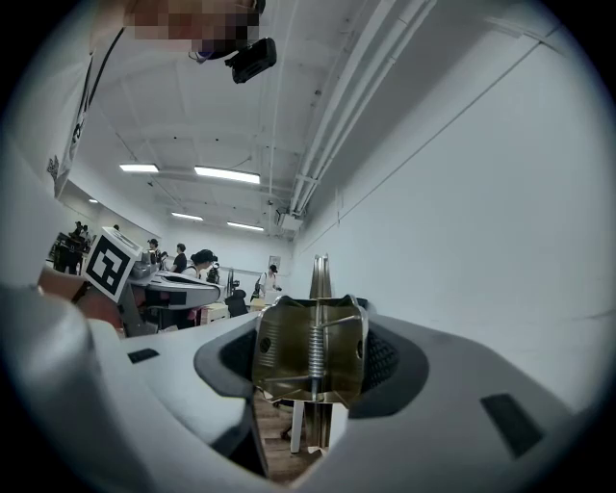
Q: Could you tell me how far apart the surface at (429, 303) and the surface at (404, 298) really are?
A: Approx. 18.8 cm
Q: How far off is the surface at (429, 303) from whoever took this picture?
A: Approx. 62.8 cm
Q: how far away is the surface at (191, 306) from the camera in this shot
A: Approx. 16.3 cm
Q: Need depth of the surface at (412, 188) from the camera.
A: Approx. 84.5 cm
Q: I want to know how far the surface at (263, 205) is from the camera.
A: Approx. 455.7 cm
